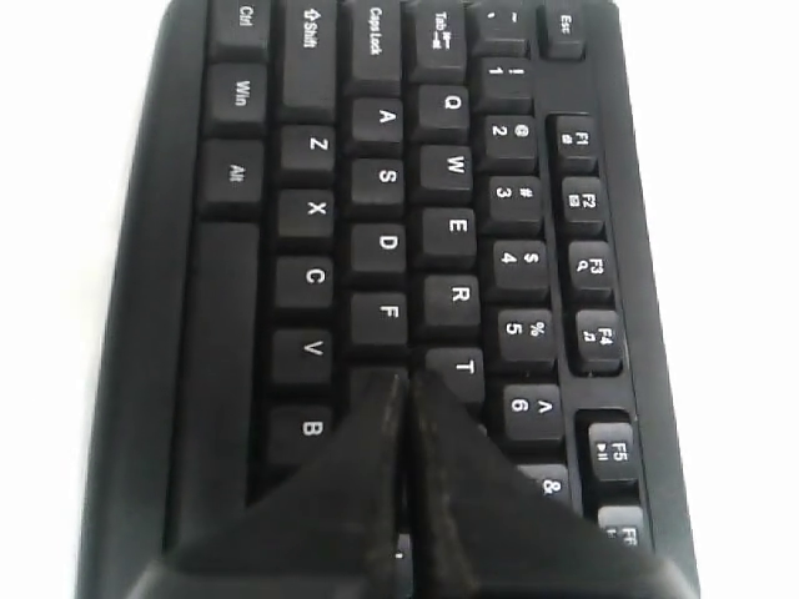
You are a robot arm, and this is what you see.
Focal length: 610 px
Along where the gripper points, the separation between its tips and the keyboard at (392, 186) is 6 cm.
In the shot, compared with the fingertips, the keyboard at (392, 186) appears higher.
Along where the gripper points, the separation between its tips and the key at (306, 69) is 8 cm.
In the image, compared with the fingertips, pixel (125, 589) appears lower.
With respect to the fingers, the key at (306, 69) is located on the left.
